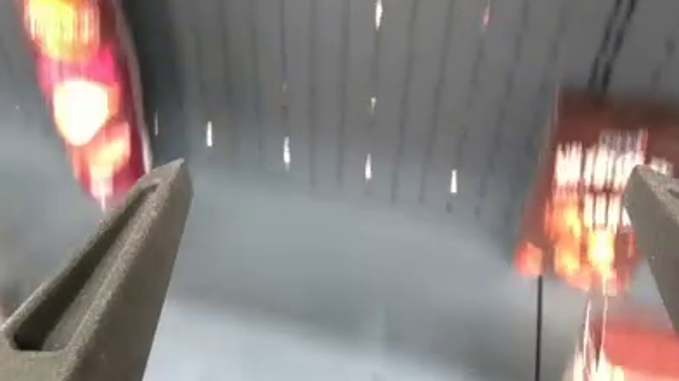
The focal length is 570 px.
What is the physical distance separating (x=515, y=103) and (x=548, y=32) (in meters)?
0.06

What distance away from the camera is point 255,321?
1.377 ft

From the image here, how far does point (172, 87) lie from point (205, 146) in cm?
6.0

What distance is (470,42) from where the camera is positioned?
0.40 m

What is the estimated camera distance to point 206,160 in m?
0.54

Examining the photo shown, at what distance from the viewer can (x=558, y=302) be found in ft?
1.41

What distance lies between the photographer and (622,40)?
36.7 cm

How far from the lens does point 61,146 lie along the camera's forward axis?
0.58 m

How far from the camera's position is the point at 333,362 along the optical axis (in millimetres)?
395

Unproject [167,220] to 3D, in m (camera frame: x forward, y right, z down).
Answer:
(0.111, -0.033, 0.006)

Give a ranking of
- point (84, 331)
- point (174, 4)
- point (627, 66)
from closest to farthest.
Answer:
1. point (84, 331)
2. point (627, 66)
3. point (174, 4)

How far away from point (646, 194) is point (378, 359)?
31.1cm

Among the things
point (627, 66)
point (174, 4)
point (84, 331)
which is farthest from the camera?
point (174, 4)

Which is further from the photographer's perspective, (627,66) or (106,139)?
(106,139)

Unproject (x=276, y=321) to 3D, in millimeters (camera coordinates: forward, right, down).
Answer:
(420, -46, 97)

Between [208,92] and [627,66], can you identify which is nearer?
[627,66]

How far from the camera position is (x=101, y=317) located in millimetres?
84

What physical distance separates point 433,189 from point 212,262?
0.19m

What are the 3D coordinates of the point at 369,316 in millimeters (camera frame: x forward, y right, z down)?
(425, 23, 95)

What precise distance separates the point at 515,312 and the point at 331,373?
14.9 cm

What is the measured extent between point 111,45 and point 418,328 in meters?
0.31

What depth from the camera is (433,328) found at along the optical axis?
0.42 m
